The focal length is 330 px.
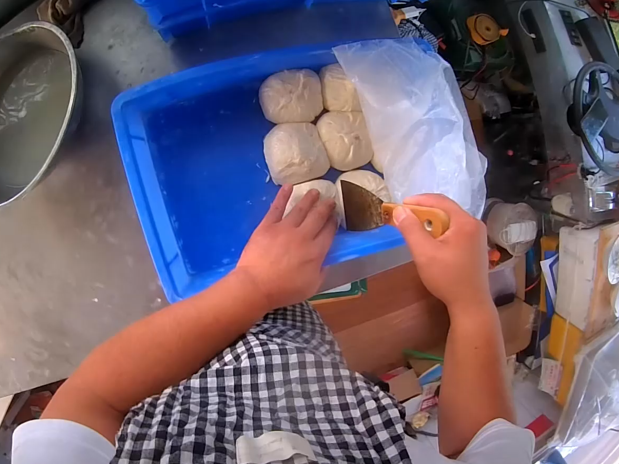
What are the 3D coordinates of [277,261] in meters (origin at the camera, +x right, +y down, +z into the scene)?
(-0.036, 0.033, 0.366)

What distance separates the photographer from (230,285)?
338 mm

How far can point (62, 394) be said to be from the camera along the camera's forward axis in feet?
0.652

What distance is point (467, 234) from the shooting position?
0.285 m

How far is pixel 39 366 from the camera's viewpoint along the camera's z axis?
0.425 m

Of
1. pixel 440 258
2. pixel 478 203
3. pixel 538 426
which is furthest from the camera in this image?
pixel 538 426

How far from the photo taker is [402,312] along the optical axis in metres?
1.483

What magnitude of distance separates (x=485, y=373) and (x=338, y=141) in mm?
343

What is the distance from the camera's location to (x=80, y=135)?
38.9cm

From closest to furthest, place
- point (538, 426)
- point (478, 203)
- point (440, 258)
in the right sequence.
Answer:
point (440, 258) → point (478, 203) → point (538, 426)

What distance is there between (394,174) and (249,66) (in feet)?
0.779

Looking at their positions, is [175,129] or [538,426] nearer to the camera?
[175,129]

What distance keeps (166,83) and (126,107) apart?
0.058 metres

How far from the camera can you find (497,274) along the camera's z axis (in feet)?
4.716

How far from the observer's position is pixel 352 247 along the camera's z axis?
0.426 m

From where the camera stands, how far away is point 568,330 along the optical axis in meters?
1.058

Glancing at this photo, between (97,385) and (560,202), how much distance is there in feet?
4.726

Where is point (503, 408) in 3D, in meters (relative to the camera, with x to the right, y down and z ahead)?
(0.224, 0.188, 0.279)

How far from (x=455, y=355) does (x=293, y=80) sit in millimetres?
388

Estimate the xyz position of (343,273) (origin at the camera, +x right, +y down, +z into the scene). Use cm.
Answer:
(7.2, 8.8, 68.2)

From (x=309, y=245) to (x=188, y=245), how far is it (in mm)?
188

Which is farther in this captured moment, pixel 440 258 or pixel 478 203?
pixel 478 203

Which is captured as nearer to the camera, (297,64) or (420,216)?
(420,216)
